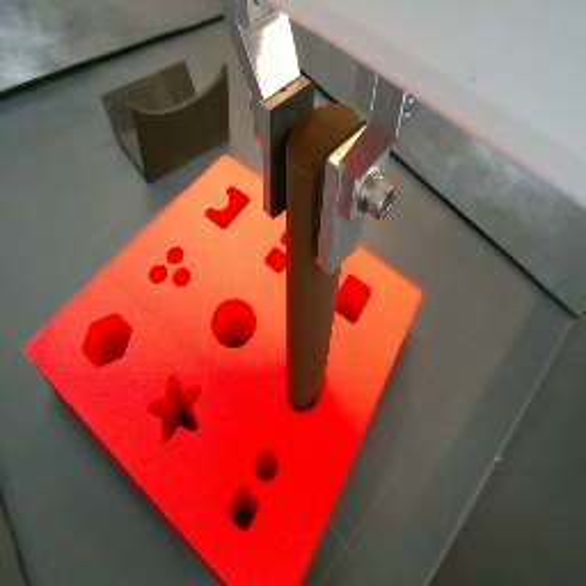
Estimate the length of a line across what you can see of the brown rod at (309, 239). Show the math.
Real span ≈ 15.7 cm
Endpoints: (289, 400), (327, 105)
Span in the image = √((327 - 289)² + (400 - 105)²) = 297 px
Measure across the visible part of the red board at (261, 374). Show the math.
Real span ≈ 22.5 cm
Endpoints: (134, 243), (349, 465)
Span in the image = √((349 - 134)² + (465 - 243)²) = 309 px
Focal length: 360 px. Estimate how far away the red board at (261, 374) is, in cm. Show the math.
Depth = focal length × real span / span in the image = 360 × 22.5 / 309 = 26.2 cm
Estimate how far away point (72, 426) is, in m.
0.287
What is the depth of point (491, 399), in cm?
32.8
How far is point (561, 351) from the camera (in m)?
0.354
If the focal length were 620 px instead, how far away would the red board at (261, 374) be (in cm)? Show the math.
Depth = focal length × real span / span in the image = 620 × 22.5 / 309 = 45.1 cm
